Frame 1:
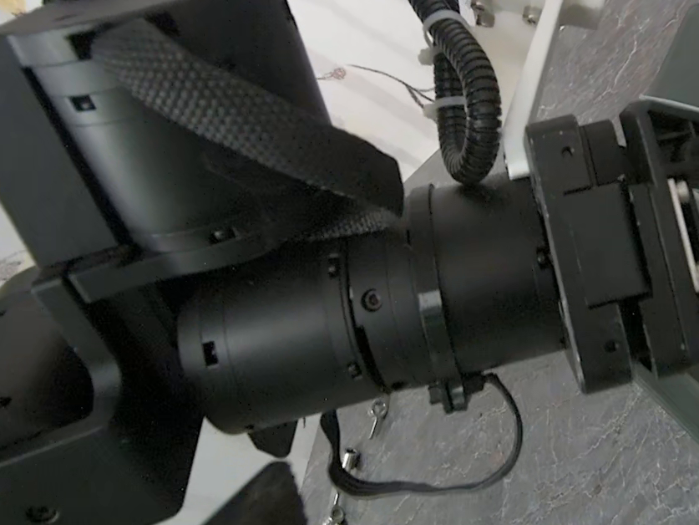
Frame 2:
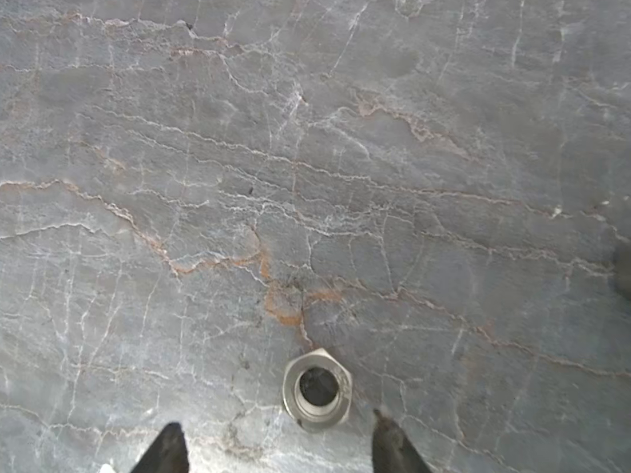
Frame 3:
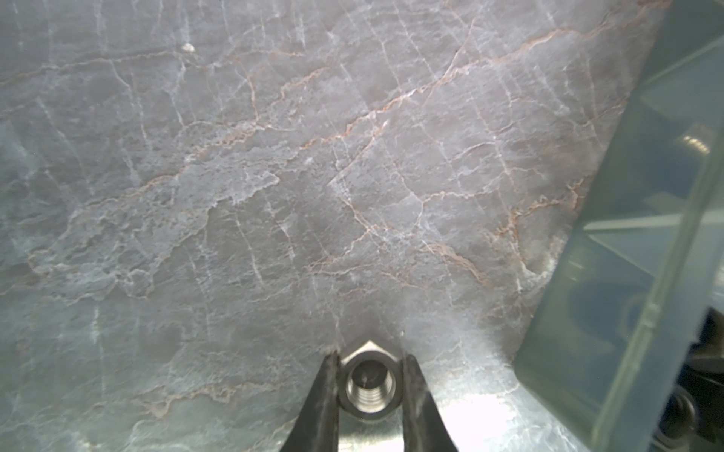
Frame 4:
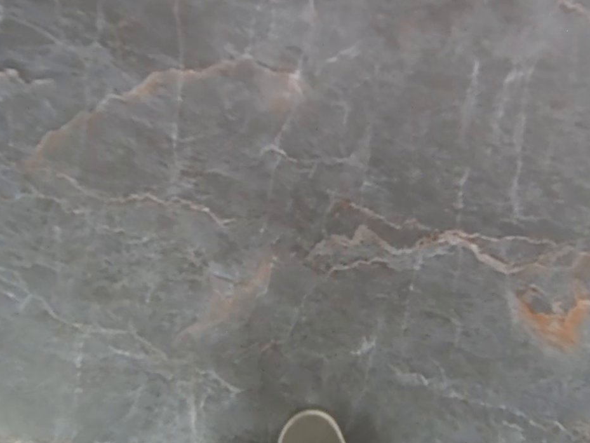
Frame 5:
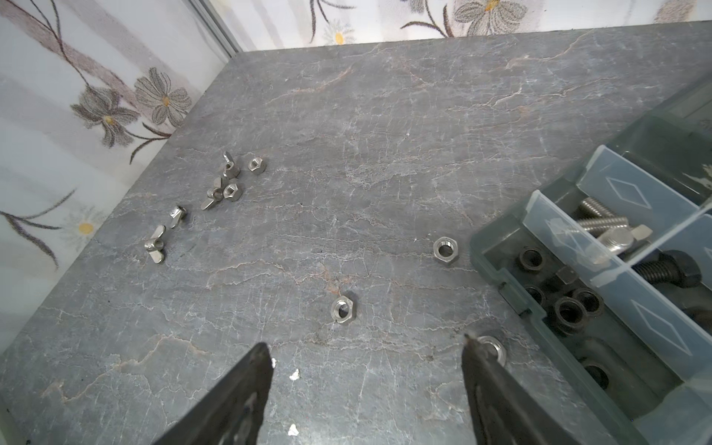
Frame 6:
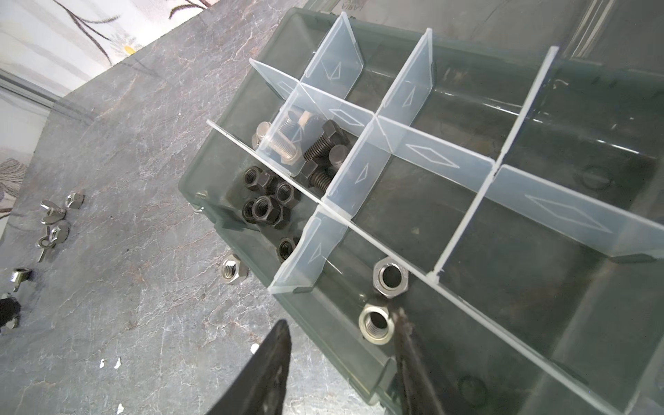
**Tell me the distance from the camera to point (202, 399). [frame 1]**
around 18.5 centimetres

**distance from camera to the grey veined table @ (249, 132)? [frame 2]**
around 16.0 centimetres

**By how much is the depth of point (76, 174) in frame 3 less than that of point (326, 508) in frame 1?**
65.9 centimetres

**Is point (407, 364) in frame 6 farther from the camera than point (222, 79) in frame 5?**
no

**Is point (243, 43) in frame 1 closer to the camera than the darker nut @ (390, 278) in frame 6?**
yes

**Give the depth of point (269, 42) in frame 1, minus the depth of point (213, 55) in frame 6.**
-20.7 centimetres

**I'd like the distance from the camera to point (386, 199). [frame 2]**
around 15.3 centimetres

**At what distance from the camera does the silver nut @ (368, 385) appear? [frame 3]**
around 9.8 centimetres

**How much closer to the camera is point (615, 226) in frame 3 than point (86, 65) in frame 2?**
8.2 centimetres

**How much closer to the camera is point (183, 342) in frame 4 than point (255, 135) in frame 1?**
3.5 centimetres

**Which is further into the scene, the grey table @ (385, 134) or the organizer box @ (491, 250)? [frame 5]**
the grey table

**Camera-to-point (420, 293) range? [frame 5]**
around 25.1 centimetres

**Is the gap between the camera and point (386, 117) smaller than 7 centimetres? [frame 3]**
no

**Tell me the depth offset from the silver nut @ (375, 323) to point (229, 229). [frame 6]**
around 5.0 centimetres

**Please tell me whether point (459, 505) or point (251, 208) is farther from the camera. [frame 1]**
point (459, 505)

